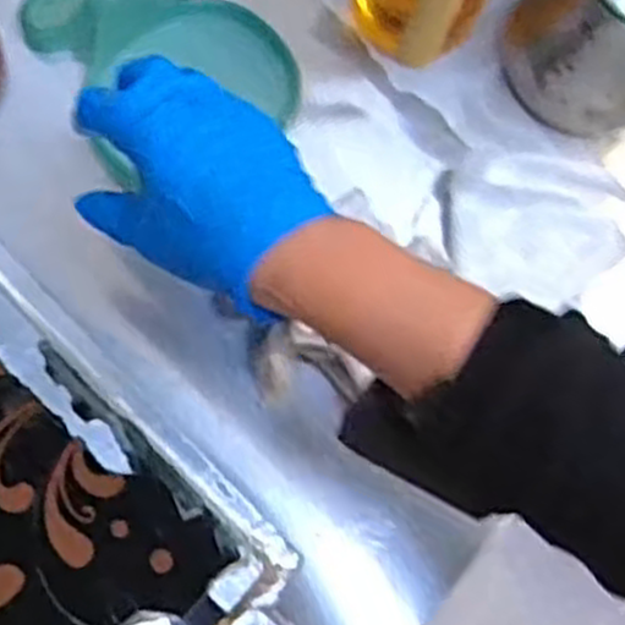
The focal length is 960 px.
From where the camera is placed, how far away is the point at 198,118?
400 mm

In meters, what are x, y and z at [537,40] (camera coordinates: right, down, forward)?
(0.123, -0.150, 0.526)

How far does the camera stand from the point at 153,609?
0.489 m

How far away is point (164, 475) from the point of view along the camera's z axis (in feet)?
1.659

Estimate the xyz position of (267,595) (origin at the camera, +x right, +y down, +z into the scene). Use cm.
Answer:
(-2.4, 14.2, 50.4)

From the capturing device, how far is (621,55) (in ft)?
1.624

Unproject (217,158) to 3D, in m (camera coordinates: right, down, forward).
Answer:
(-0.040, -0.064, 0.389)

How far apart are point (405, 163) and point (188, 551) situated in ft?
0.822

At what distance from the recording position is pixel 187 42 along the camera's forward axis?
543 mm

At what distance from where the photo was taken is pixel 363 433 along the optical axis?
41.2 cm

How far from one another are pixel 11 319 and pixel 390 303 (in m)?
0.243

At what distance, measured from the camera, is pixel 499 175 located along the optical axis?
53.6 cm

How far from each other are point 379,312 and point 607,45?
0.226m

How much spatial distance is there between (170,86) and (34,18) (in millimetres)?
183

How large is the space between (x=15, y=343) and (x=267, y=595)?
0.608ft

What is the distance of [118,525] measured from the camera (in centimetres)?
49.9

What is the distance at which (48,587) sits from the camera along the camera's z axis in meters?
0.489
